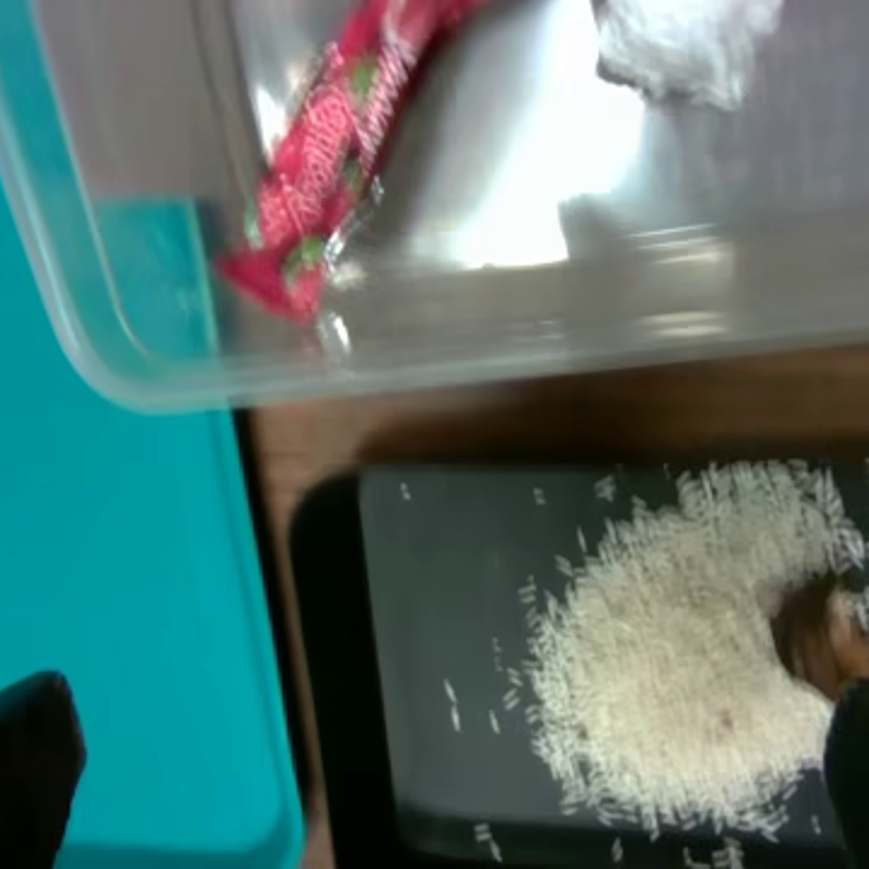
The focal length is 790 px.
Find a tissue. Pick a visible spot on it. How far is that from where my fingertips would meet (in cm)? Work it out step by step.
Where the fingertips would meet: at (447, 719), depth: about 9.5 cm
Tissue: at (674, 47), depth: about 18.5 cm
Ahead = object depth - fingertip depth = 18.5 - 9.5 = 9.0 cm
Right of the fingertips: about 5.4 cm
Down from the fingertips: about -12.6 cm
Distance = sqrt(ahead^2 + right^2 + down^2) = sqrt(9.0^2 + 5.4^2 + (-12.6)^2) = 16.4 cm
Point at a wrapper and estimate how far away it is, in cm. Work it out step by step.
Position in the image: (339, 146)
Edges: (297, 114), (378, 157)
Span in the image = sqrt((378 - 297)^2 + (157 - 114)^2) = 92 px
Real span: about 2.4 cm
Depth = focal length * real span / span in the image = 790 * 2.4 / 92 = 20.6 cm
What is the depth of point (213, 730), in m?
0.314
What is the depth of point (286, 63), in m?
0.236
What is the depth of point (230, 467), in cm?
27.0
